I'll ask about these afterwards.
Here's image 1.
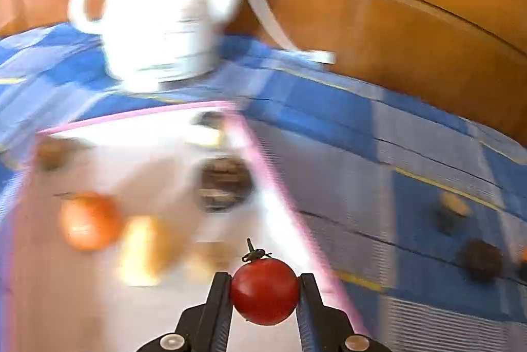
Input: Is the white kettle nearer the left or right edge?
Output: left
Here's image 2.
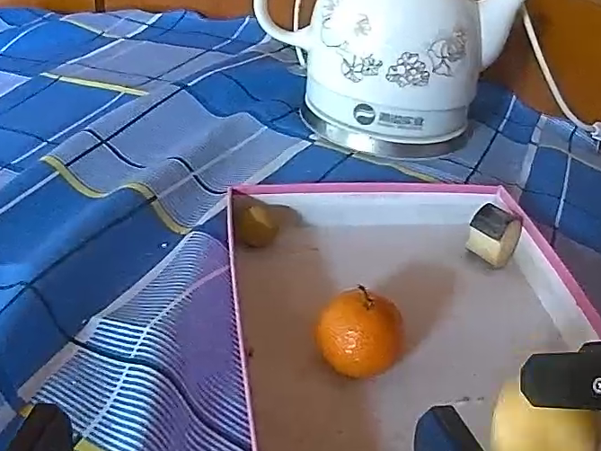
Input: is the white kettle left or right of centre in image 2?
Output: right
